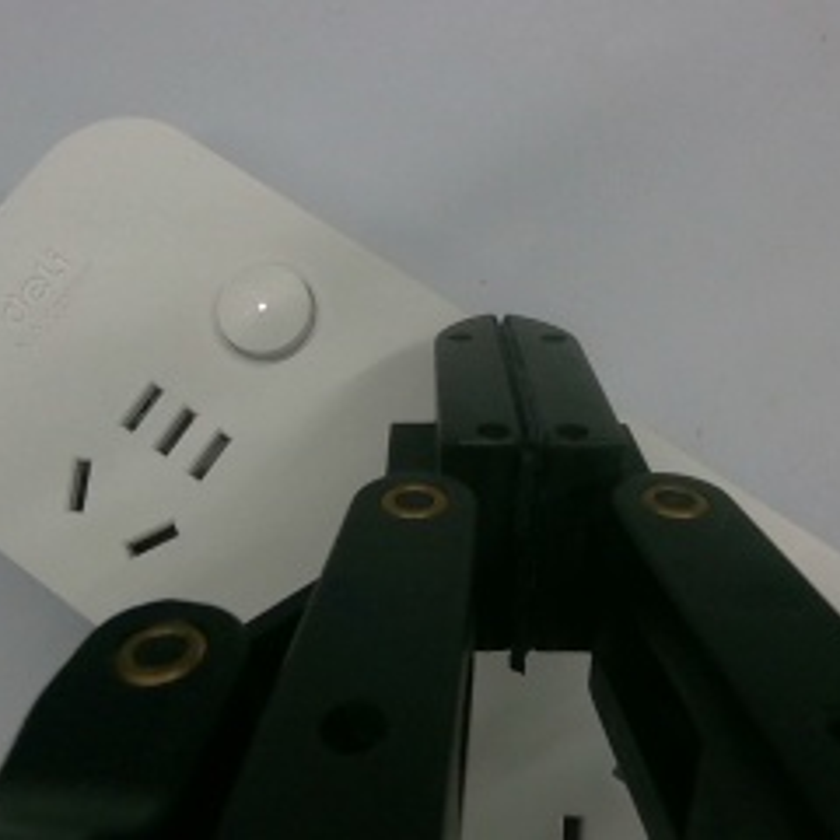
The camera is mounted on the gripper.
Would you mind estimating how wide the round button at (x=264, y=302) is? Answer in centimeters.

1.4cm.

